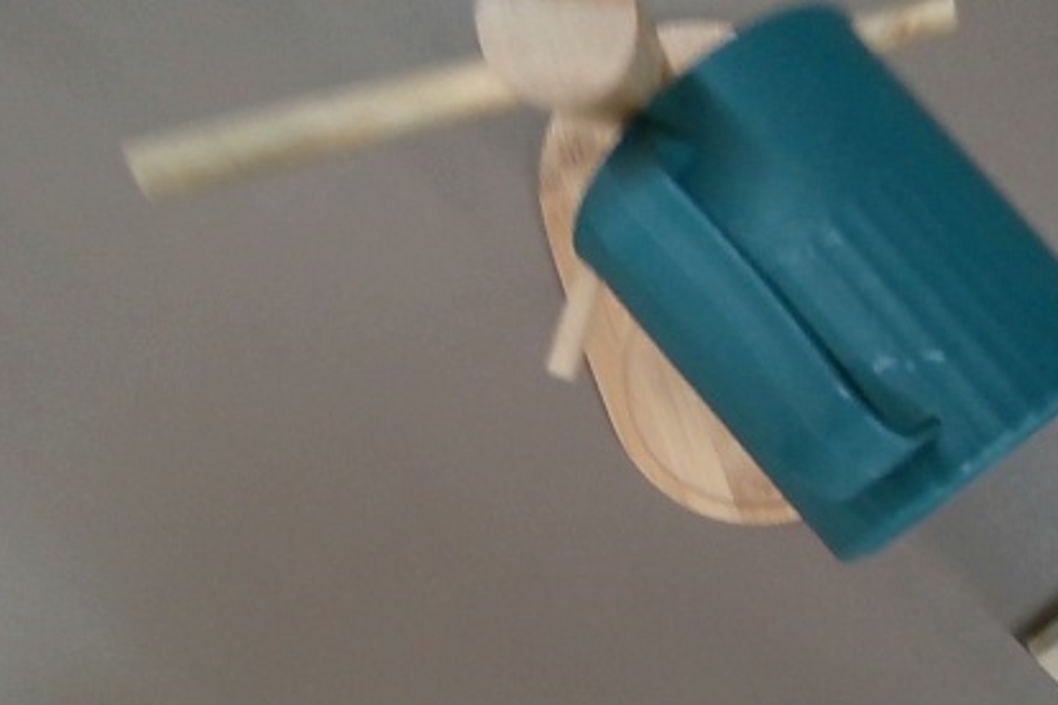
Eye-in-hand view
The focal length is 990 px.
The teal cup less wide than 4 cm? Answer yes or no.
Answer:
no
